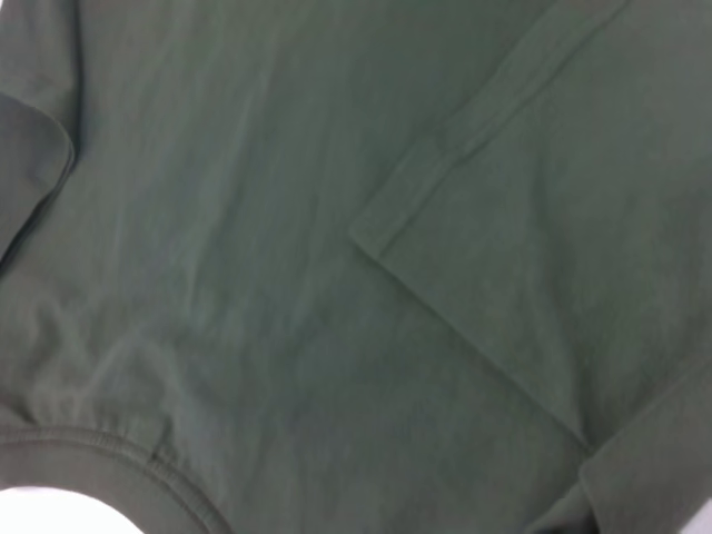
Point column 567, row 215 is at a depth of 234 mm.
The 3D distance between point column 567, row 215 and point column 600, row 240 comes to 15 mm.
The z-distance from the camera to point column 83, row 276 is 342 mm.
